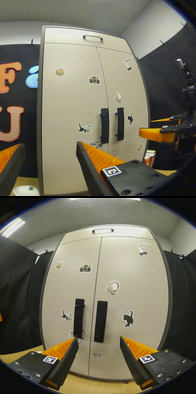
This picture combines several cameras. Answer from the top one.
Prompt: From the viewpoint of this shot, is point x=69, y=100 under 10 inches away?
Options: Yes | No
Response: No

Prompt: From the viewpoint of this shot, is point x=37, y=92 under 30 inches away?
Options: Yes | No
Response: Yes

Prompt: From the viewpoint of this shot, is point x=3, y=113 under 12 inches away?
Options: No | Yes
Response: No

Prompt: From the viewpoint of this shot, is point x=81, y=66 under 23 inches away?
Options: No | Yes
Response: Yes

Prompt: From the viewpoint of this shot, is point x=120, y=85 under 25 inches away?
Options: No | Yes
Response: Yes

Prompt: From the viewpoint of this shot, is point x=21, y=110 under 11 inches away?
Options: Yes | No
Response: No

